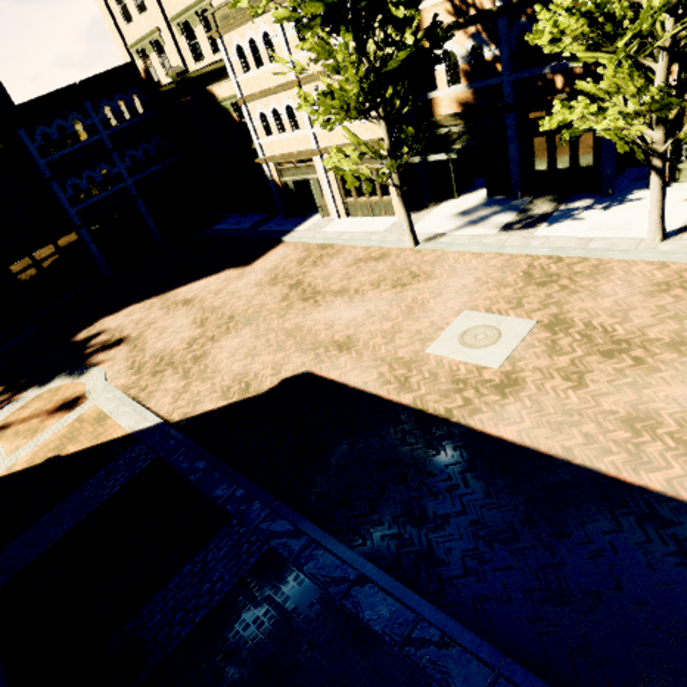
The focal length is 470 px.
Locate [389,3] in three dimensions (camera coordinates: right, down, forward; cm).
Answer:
(112, -870, 1283)

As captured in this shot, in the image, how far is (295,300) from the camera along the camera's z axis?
1800cm

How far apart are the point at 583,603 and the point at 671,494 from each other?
2.48 metres

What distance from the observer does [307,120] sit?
21.0 metres

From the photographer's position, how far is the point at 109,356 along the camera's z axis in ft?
62.0

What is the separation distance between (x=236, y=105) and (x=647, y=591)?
84.5ft

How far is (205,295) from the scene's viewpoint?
21132mm

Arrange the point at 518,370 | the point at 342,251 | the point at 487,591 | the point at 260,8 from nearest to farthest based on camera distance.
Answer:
the point at 487,591 < the point at 518,370 < the point at 260,8 < the point at 342,251

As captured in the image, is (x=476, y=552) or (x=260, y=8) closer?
(x=476, y=552)

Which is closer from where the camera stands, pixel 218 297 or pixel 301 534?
pixel 301 534

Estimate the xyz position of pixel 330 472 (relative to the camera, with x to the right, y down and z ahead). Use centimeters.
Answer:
(-31, 289, 1039)

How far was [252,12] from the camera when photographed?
534 inches

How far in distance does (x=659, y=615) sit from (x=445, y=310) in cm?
911

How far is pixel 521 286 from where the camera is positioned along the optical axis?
14354 mm

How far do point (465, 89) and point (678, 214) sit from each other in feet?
26.7

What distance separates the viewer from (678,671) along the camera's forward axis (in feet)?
20.3

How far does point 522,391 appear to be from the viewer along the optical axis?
10901 millimetres

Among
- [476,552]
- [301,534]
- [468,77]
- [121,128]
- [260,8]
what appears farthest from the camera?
[121,128]

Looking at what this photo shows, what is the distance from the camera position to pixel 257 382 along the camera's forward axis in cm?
1415

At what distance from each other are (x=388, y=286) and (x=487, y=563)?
1045cm

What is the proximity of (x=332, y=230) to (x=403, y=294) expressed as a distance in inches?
310

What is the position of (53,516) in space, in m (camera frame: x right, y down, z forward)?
(-7.61, 4.56, 11.43)

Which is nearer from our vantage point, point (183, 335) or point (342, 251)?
point (183, 335)
